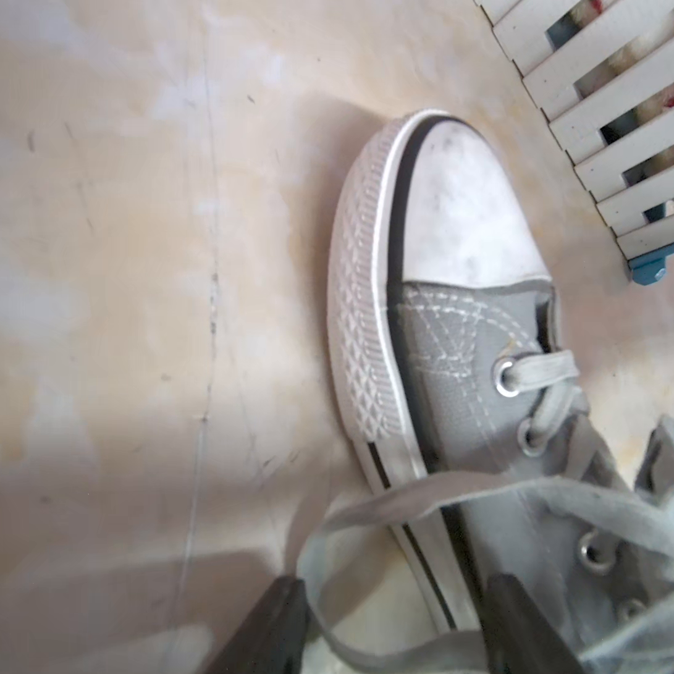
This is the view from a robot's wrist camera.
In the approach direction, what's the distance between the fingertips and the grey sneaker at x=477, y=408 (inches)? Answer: 1.0 inches
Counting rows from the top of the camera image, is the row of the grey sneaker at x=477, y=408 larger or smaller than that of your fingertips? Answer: smaller
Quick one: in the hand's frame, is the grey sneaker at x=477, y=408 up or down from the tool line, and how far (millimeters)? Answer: up by 33 millimeters
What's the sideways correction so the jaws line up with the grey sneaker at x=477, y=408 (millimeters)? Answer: right by 21 millimeters
